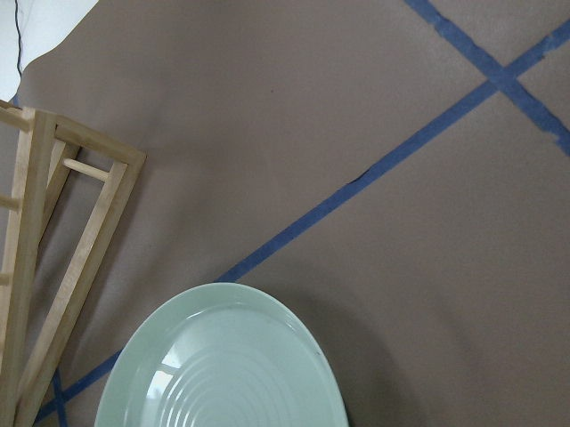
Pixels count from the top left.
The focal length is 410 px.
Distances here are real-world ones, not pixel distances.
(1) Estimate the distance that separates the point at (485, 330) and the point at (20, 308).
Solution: It's about 321 millimeters.
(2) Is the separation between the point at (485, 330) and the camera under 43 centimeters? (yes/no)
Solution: yes
